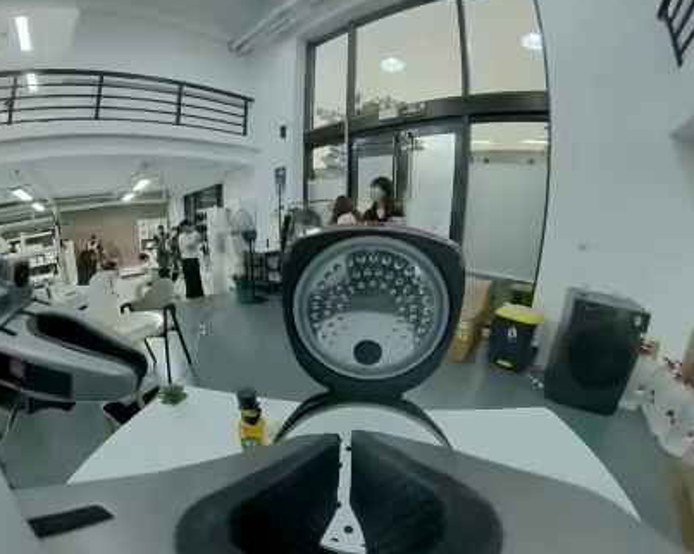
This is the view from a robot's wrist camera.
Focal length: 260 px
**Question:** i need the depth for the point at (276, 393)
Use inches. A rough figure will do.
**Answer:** 71 in

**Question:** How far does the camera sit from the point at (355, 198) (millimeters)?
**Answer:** 3730 mm

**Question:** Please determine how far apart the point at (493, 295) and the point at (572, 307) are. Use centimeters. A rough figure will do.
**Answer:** 107 cm

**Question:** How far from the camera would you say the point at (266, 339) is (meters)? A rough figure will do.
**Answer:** 2.64 m

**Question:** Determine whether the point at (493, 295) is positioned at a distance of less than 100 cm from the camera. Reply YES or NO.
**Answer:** NO

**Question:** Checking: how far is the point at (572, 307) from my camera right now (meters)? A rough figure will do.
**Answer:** 1.57 m

